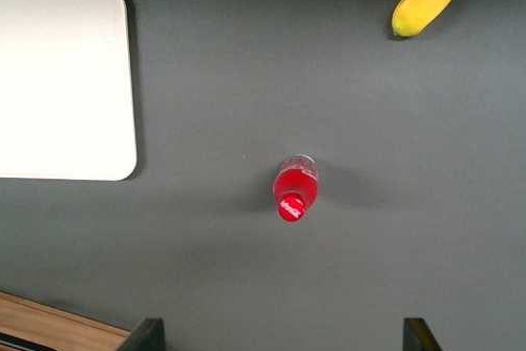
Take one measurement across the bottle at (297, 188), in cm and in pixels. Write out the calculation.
Physical size ≈ 5.2 cm
Opposite edges: (273, 188), (317, 188)
Apparent size = 317 - 273 = 44 px
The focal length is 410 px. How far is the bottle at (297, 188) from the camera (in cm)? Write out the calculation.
Distance from the camera = focal length * physical size / apparent size = 410 * 5.2 / 44 = 48.5 cm
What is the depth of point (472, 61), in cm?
54.3
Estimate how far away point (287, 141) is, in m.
0.571
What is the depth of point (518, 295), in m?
0.620
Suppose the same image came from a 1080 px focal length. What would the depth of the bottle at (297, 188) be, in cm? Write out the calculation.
Distance from the camera = focal length * physical size / apparent size = 1080 * 5.2 / 44 = 127.6 cm
